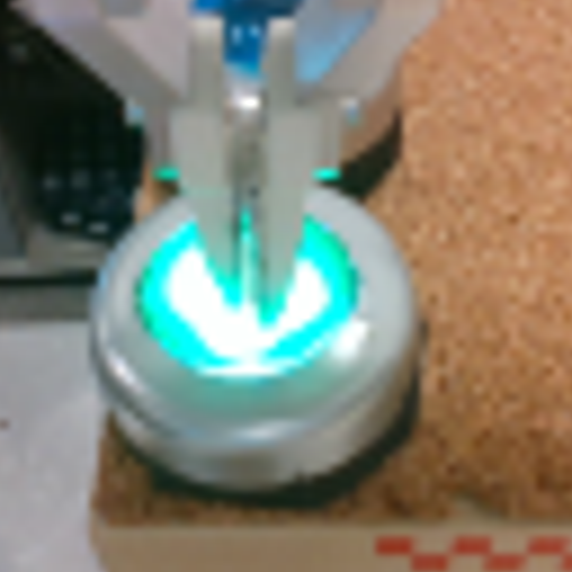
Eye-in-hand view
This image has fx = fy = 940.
Is the spot at pixel (x=496, y=540) nearer than 40 cm to the camera or not?
(a) Yes
(b) No
a
In terms of distance from the camera, does the spot at pixel (x=540, y=496) exceed the spot at pixel (x=540, y=201)?
(a) Yes
(b) No
b
how far away is the spot at pixel (x=540, y=245) from the camera in this shot
(a) 37.5 cm
(b) 23.2 cm
b
Quick sanity check: the spot at pixel (x=13, y=379) more than 90 cm out from the camera?
(a) Yes
(b) No
b
The spot at pixel (x=433, y=451) — depth?
(a) 19.8 cm
(b) 37.2 cm
a
What's the length of the vector from the spot at pixel (x=540, y=496) to the spot at pixel (x=478, y=290)?
(a) 3.1 cm
(b) 5.3 cm
b
